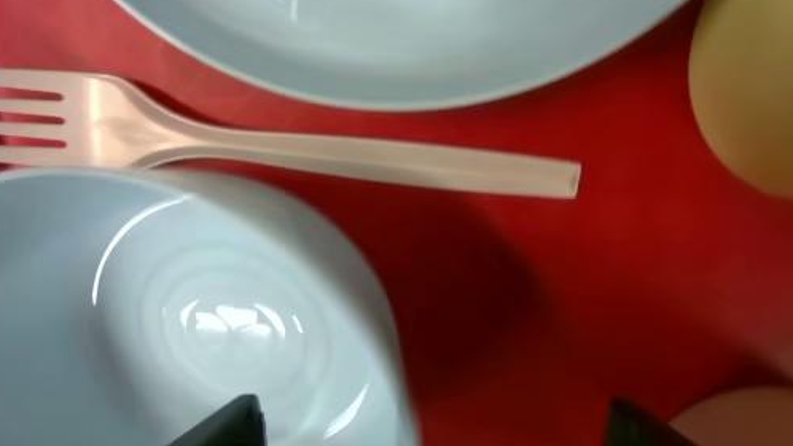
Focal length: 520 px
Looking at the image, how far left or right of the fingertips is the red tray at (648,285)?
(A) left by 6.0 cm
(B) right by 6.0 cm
(B) right by 6.0 cm
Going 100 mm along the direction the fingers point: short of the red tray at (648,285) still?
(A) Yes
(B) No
(B) No
